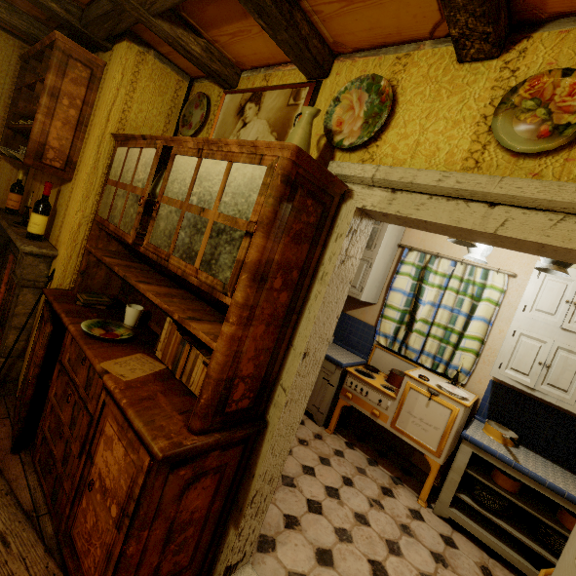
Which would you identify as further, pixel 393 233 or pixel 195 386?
pixel 393 233

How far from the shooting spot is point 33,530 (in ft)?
5.40

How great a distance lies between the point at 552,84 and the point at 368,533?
2.93m

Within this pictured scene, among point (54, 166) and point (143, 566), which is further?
point (54, 166)

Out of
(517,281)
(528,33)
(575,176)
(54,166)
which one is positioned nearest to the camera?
(575,176)

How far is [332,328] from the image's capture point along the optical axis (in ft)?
5.55

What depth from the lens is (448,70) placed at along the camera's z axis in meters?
1.30

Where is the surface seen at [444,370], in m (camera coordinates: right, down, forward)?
(1.75, 0.92, 3.48)

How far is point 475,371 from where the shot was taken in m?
3.34

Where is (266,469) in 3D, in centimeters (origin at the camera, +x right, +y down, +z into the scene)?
(-11, 95, 167)

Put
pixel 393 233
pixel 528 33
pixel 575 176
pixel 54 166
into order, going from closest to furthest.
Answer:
pixel 575 176, pixel 528 33, pixel 54 166, pixel 393 233

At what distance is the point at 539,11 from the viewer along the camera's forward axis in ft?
3.54

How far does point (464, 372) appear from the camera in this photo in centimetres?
334

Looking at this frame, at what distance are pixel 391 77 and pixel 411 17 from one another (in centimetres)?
23

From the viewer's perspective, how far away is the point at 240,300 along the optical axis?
127 centimetres

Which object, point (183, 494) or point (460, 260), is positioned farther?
point (460, 260)

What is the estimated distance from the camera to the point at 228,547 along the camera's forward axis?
169 cm

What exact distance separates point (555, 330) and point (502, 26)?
248 cm

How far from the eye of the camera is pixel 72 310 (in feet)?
7.00

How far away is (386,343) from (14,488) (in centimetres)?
352

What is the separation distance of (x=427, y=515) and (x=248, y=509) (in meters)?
2.07

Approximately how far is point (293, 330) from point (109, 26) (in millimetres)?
2321

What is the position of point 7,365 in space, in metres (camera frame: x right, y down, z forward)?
(-2.20, 0.61, 2.50)
